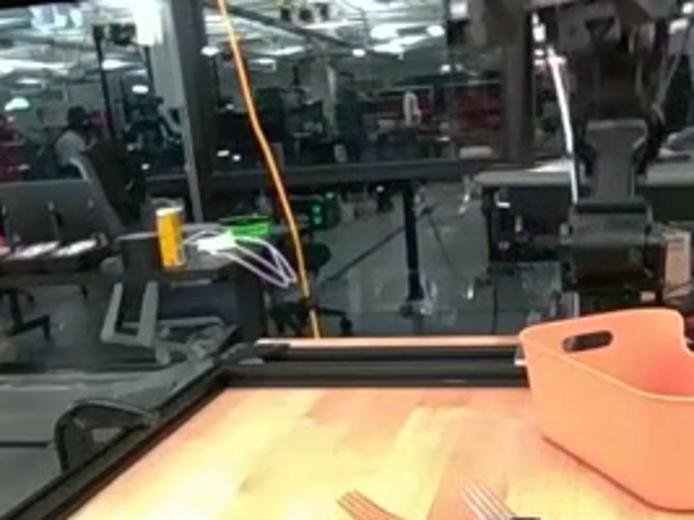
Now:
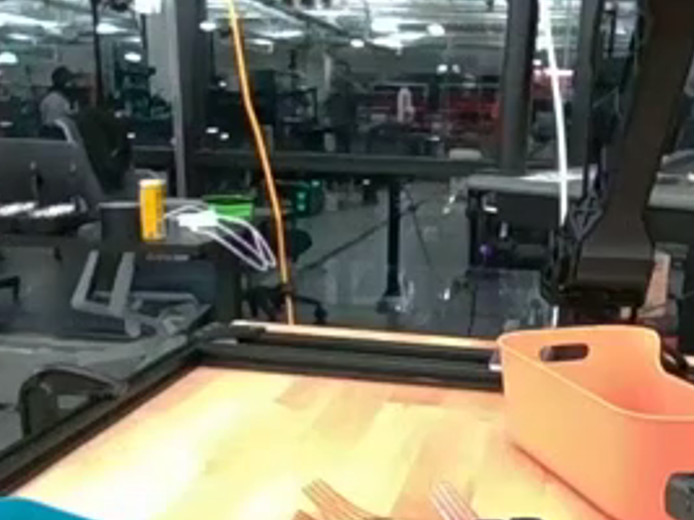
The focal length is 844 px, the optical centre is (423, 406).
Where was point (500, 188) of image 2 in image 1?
[511, 182]
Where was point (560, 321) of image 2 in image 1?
[581, 309]
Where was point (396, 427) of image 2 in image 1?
[426, 431]
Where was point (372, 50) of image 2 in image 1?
[374, 58]
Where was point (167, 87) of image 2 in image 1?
[176, 115]
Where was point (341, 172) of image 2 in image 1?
[354, 182]
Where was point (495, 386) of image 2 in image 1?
[521, 381]
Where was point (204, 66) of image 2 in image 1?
[209, 90]
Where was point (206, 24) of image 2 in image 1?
[208, 49]
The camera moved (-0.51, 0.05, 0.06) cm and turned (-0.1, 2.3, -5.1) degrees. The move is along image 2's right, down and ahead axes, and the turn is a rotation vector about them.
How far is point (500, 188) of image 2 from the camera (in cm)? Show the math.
Same point in image 1: (511, 182)
Lens distortion: small
Without the rotation = (511, 182) rotated by (0.1, -2.3, 5.1) degrees = (496, 188)
Disparity in x = 496 - 500 = -4 px, too small to triangulate
Estimated depth: about 124.9 cm
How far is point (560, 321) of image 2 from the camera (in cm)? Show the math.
Same point in image 1: (581, 309)
Lens distortion: small
Without the rotation = (581, 309) rotated by (0.1, -2.3, 5.1) degrees = (554, 321)
Disparity in x = 554 - 560 = -6 px, too small to triangulate
Estimated depth: about 74.9 cm
